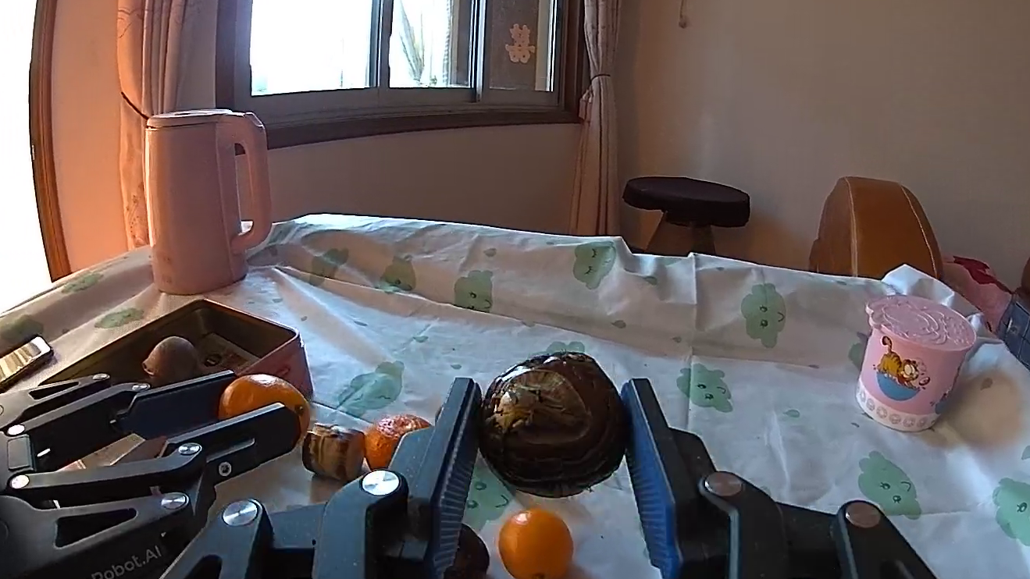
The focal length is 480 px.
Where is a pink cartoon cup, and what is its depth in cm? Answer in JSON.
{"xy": [913, 374], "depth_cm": 27.8}
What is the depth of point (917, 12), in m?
1.57
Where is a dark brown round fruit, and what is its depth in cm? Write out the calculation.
Position in the image: (551, 432)
Edge pixels: (481, 453), (620, 401)
Size in pixels = √((620 − 481)² + (453 − 401)²) = 148 px
Real size ≈ 3.4 cm
Distance from the camera = focal length × real size / size in pixels = 480 × 3.4 / 148 = 11.0 cm
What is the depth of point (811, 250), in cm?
206.9
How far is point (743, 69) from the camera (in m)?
2.20
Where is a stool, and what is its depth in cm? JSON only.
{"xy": [686, 202], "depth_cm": 200.9}
